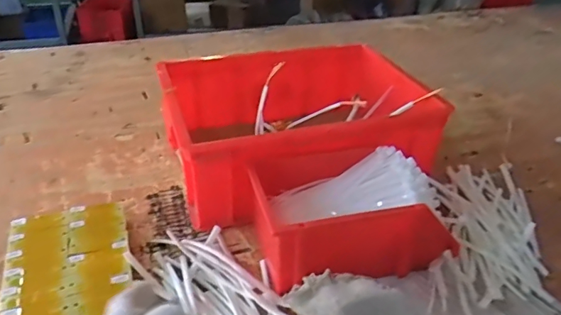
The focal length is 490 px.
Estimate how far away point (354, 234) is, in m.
0.598
